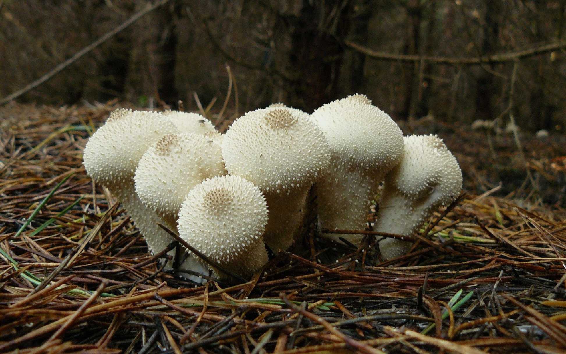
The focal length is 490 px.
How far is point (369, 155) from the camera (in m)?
0.20
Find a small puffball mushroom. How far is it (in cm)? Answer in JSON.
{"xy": [355, 161], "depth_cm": 20.8}
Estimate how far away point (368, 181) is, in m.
0.22
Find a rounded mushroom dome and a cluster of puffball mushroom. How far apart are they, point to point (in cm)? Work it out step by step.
Rounded mushroom dome: at (276, 148), depth ≈ 18.9 cm
Cluster of puffball mushroom: at (267, 179), depth ≈ 19.0 cm
Difference in the image plane ≈ 1.2 cm
Depth difference = 19.0 - 18.9 = 0.1 cm
Distance = √(difference in the image plane² + depth difference²) = √(1.2² + 0.1²) = 1.2 cm
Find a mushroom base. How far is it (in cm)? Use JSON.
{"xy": [344, 202], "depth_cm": 22.3}
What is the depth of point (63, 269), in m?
0.20
